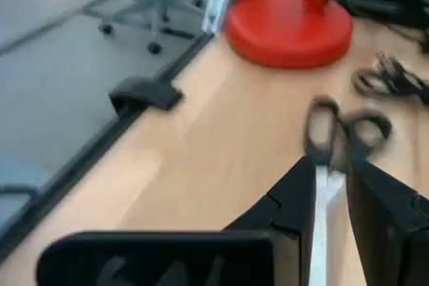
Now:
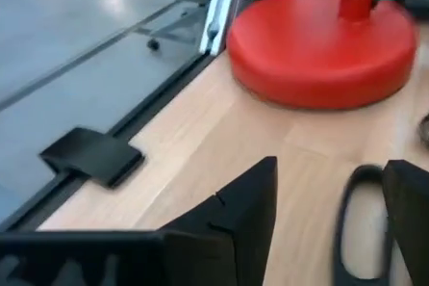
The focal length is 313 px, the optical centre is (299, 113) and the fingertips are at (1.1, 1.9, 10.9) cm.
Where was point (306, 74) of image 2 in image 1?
[283, 46]
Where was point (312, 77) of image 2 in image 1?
[287, 48]
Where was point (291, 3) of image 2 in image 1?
out of view
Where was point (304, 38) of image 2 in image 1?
[279, 23]
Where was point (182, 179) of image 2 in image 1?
[209, 108]
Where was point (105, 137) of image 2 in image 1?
[154, 82]
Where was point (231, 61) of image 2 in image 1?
[227, 36]
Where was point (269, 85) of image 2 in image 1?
[259, 53]
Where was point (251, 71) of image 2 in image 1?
[246, 44]
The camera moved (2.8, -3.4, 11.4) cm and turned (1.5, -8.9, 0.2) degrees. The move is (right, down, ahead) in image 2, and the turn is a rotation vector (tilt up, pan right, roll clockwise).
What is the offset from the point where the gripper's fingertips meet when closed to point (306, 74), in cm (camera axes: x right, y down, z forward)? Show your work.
In image 1: (283, 46)
Lens distortion: small
With the camera's turn undone = (283, 46) rotated by (-1.5, 8.9, -0.2) degrees = (331, 54)
Parallax in x = 331 - 306 = 25 px
Pixels from centre = 331 - 299 = 32 px
Depth = (focal length × move right - pixels from centre × move ahead) / parallax = (313 × 2.8 - 32 × 11.4) / 25 = (876.4 - 364.8) / 25 = 511.6 / 25 = 20.5 cm
Right of the camera = (x - centre x) × depth / focal length = (306 - 299) × 20.5 / 313 = 0.5 cm
Down from the camera = (y - centre y) × depth / focal length = (74 - 113) × 20.5 / 313 = -2.6 cm
Offset = (right, down, depth) - fingertips = (0.5, -2.6, 20.5) - (1.1, 1.9, 10.9) = (-0.6, -4.5, 9.6) cm
Would closing now pinch that exact spot? no
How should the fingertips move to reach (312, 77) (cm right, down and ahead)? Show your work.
In image 1: (287, 48)
Lens distortion: small
With the camera's turn undone = (287, 48) rotated by (-1.5, 8.9, -0.2) degrees = (336, 56)
Parallax in x = 336 - 312 = 24 px
Pixels from centre = 336 - 299 = 37 px
Depth = (focal length × move right - pixels from centre × move ahead) / parallax = (313 × 2.8 - 37 × 11.4) / 24 = (876.4 - 421.8) / 24 = 454.6 / 24 = 18.9 cm
Right of the camera = (x - centre x) × depth / focal length = (312 - 299) × 18.9 / 313 = 0.8 cm
Down from the camera = (y - centre y) × depth / focal length = (77 - 113) × 18.9 / 313 = -2.2 cm
Offset = (right, down, depth) - fingertips = (0.8, -2.2, 18.9) - (1.1, 1.9, 10.9) = (-0.3, -4.1, 8.0) cm
Would closing now pinch that exact spot? no
